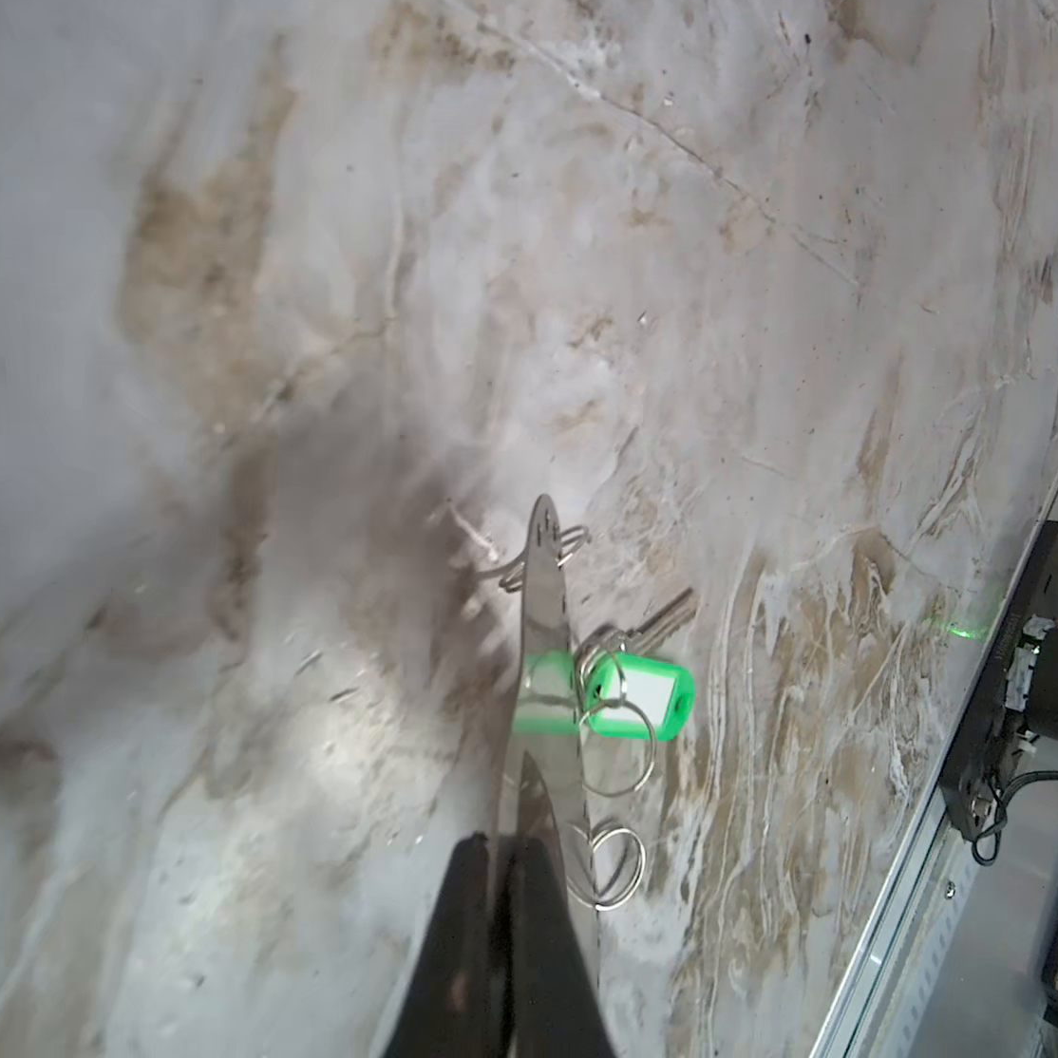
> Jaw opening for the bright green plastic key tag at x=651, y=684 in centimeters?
Roughly 2.4 cm.
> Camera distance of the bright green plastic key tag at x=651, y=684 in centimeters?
Roughly 18.6 cm.
